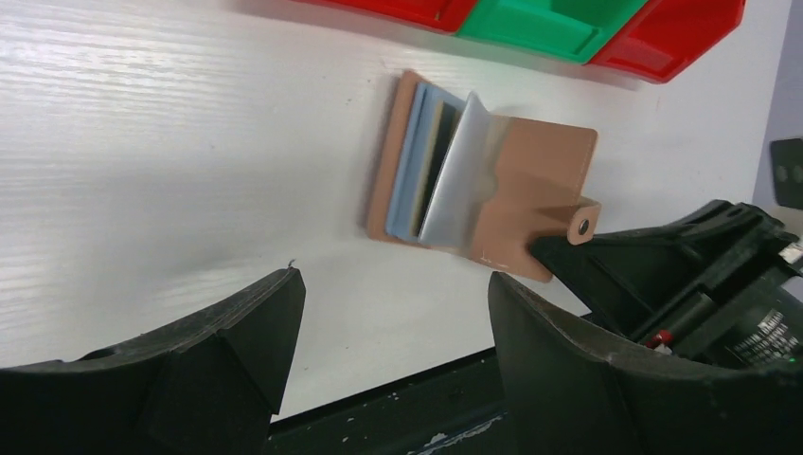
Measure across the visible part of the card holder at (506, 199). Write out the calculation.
Physical span ≈ 14.2 cm
Edges: (382, 152), (599, 206)
Span in the image = sqrt((599 - 382)^2 + (206 - 152)^2) = 224 px
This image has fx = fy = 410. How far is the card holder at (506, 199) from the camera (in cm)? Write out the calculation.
Distance = focal length * physical span / span in the image = 410 * 14.2 / 224 = 26.0 cm
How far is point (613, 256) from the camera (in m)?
0.253
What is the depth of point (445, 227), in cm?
27.0
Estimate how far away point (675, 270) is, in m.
0.241
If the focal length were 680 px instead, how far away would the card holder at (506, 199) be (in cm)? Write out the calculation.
Distance = focal length * physical span / span in the image = 680 * 14.2 / 224 = 43.1 cm
